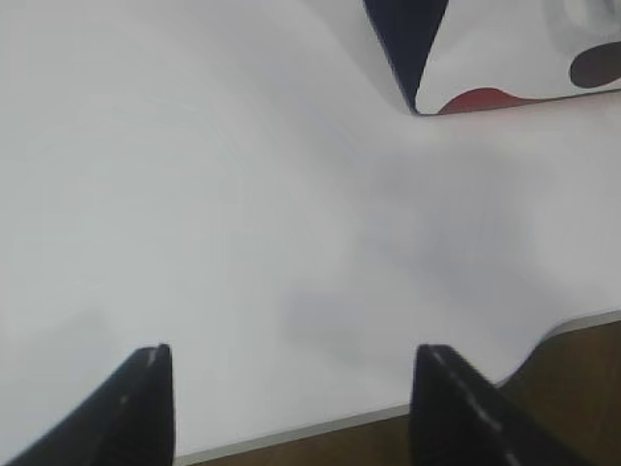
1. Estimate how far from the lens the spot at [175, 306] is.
31.8 cm
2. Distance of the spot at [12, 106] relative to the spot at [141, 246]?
12.8 cm
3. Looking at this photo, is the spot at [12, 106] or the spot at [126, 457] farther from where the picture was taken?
the spot at [12, 106]
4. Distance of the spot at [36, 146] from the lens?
36.4 cm
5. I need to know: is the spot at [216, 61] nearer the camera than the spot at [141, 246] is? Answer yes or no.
no
